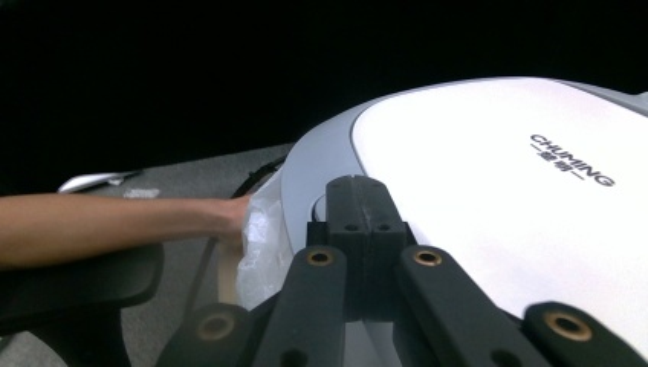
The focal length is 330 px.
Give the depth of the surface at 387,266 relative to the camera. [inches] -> 3.1 in
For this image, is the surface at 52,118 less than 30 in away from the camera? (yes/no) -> no
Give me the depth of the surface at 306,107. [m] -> 1.435 m
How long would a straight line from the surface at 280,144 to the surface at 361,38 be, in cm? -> 57.4 cm
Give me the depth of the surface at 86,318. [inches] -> 13.9 in
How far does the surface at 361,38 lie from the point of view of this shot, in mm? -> 1269 mm
